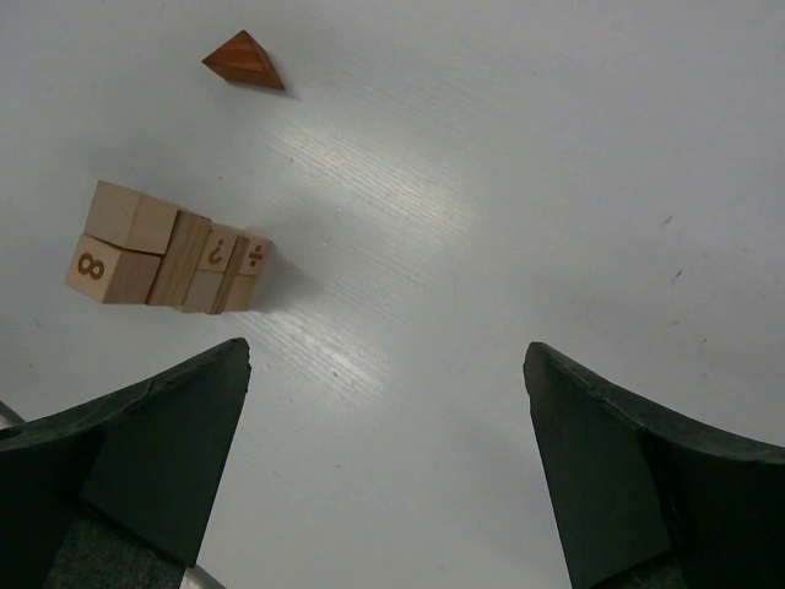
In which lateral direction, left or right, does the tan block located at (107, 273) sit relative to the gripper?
Left, judging by the image.

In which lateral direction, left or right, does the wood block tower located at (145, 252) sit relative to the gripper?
Left, judging by the image.

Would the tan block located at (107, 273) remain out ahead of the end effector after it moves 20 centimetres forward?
No

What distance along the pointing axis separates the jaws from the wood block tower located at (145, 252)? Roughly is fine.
Approximately 10 centimetres.

